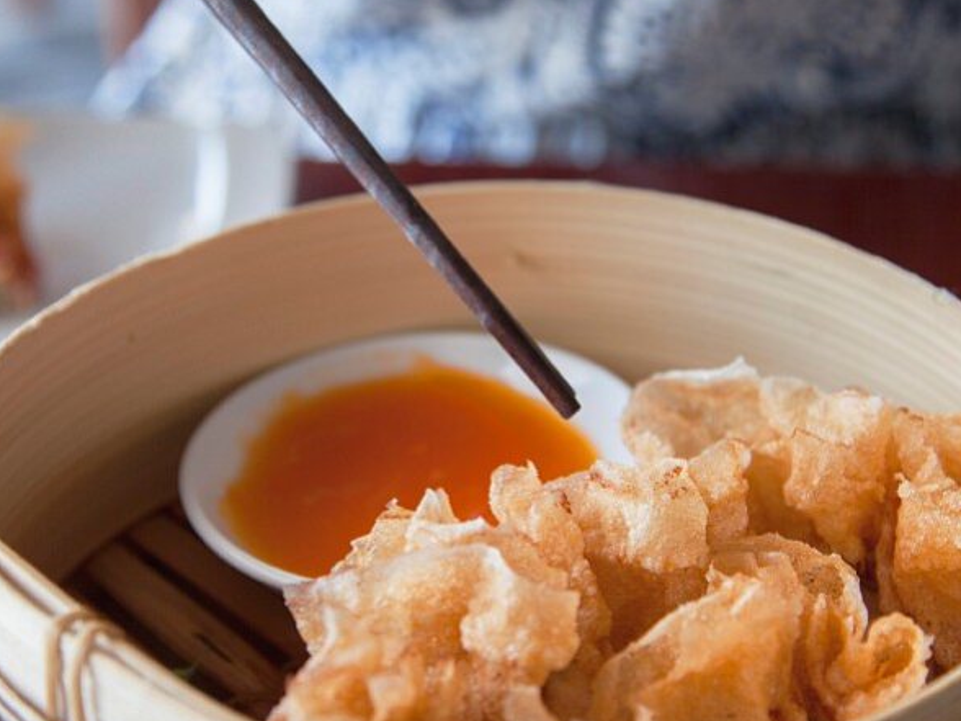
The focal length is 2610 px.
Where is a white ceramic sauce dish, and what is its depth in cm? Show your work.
Position in the image: (360, 367)
Endpoints: (180, 468), (590, 360)
Apparent size = √((590 - 180)² + (468 - 360)²) = 424 px
Actual size ≈ 8.0 cm
Distance from the camera = focal length × actual size / apparent size = 2610 × 8.0 / 424 = 49.2 cm
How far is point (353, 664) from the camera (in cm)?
36.8
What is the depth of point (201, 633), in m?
0.46
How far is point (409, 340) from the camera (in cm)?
50.9
